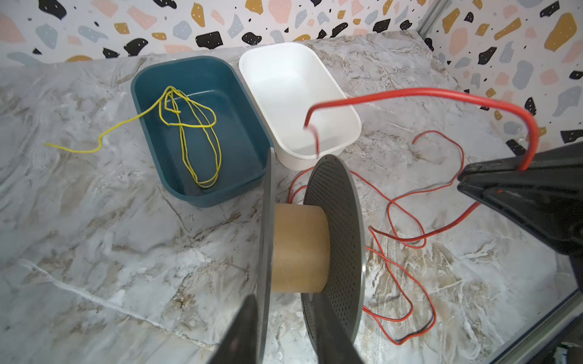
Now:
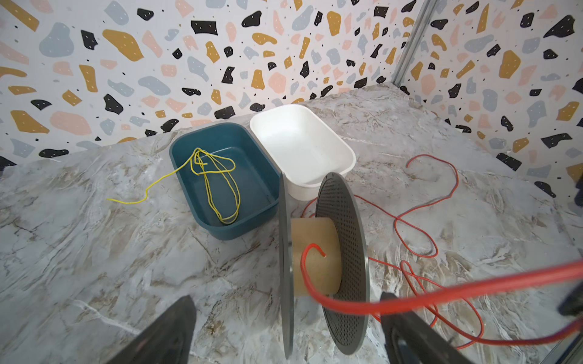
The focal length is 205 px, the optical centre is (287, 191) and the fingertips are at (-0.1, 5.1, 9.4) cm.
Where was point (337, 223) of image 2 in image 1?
[330, 213]
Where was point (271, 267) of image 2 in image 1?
[250, 241]
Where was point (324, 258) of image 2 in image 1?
[311, 255]
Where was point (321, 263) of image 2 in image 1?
[307, 260]
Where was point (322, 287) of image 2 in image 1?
[303, 289]
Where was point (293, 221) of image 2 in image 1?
[278, 208]
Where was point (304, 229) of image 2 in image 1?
[291, 219]
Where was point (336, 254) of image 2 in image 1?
[325, 250]
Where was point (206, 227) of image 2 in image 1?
[175, 195]
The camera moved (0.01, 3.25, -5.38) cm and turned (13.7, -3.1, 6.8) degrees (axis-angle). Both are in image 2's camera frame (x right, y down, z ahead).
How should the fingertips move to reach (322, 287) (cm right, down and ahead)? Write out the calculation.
In image 1: (303, 289)
Lens distortion: small
With the camera's turn undone = (303, 289) rotated by (-13.7, 3.1, -6.8) degrees = (335, 356)
Shift in y = 356 − 287 = 69 px
Pixels from centre = 356 − 191 = 165 px
Depth = (focal length × move down − pixels from centre × move ahead) / shift = (205 × 3.25 − 165 × (-5.38)) / 69 = (666.25 − (-887.7)) / 69 = 1553.95 / 69 = 22.5 cm
Right of the camera ≈ 3.8 cm
Down from the camera ≈ 9.8 cm
From the fingertips = (right, down, depth) − fingertips = (3.8, 9.8, 22.5) − (-0.1, 5.1, 9.4) = (3.9, 4.7, 13.1) cm
Would closing now pinch that exact spot? no
